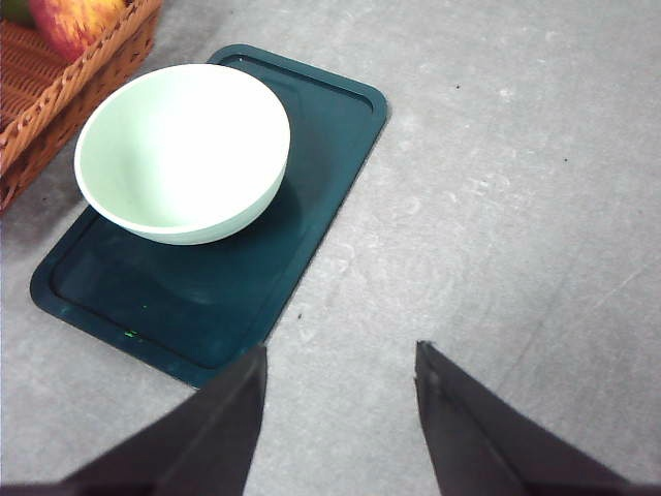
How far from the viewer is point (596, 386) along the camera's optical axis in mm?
290

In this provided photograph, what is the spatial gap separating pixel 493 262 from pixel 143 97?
0.266m

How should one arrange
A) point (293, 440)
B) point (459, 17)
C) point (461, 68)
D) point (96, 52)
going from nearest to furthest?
1. point (293, 440)
2. point (96, 52)
3. point (461, 68)
4. point (459, 17)

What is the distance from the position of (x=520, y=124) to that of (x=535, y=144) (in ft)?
0.072

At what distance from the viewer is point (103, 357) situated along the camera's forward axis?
29.9cm

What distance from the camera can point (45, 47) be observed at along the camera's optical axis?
408 mm

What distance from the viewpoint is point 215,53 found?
1.363 feet

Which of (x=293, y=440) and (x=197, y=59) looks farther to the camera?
(x=197, y=59)

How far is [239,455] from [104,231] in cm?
28.5

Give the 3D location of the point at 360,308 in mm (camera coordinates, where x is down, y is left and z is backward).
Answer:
(42, -14, -314)

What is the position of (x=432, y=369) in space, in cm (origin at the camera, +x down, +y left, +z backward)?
(2.8, -2.1, -10.8)

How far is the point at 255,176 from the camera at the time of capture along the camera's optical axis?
1.102 feet

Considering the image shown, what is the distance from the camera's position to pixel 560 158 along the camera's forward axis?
368 mm

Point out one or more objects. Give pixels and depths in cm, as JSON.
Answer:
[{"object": "bowl", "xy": [184, 150], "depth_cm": 34.3}, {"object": "apple", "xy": [71, 20], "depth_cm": 34.5}]

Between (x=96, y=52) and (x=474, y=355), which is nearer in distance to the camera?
(x=474, y=355)

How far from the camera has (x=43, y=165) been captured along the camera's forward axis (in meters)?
0.361

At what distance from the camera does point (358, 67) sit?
0.413 metres

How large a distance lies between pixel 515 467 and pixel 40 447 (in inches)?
11.82
